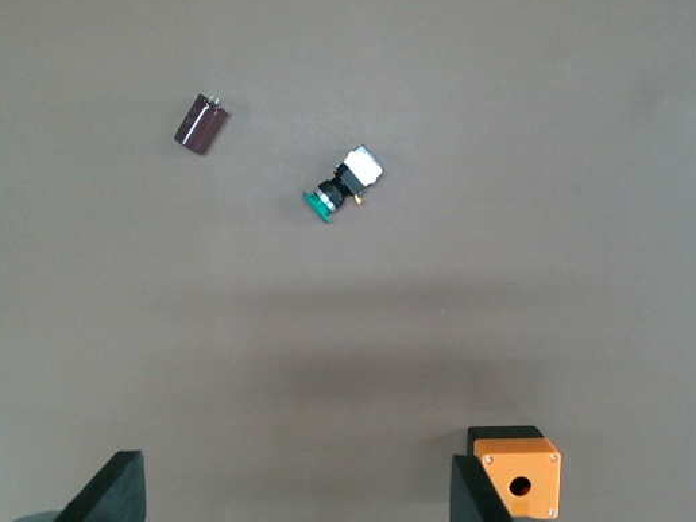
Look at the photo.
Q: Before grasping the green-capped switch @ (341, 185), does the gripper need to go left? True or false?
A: false
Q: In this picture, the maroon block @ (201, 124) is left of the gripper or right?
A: The answer is left.
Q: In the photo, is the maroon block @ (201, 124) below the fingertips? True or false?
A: False.
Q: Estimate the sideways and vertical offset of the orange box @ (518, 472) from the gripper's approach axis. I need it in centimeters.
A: It's 19.3 centimeters right and 17.4 centimeters down.
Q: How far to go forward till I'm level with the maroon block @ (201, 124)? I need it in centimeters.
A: 36.1 centimeters ahead.
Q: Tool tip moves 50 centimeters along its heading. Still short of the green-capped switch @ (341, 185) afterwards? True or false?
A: false
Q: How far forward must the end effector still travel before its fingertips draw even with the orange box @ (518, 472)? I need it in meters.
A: Still 0.328 meters.
